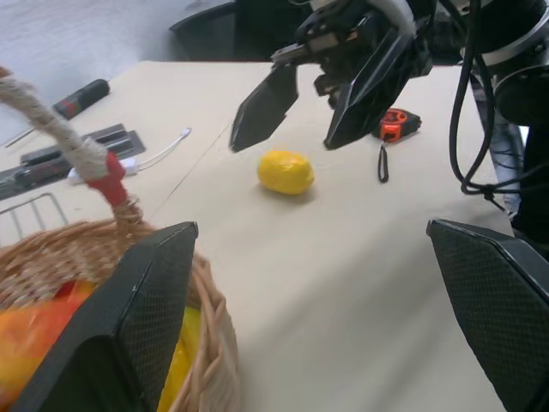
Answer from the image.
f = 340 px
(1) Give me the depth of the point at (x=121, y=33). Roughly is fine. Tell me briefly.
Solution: The camera is 78 cm from the point at (x=121, y=33).
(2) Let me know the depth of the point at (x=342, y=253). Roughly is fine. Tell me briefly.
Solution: The depth is 34 cm.
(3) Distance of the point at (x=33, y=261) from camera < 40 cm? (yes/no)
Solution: yes
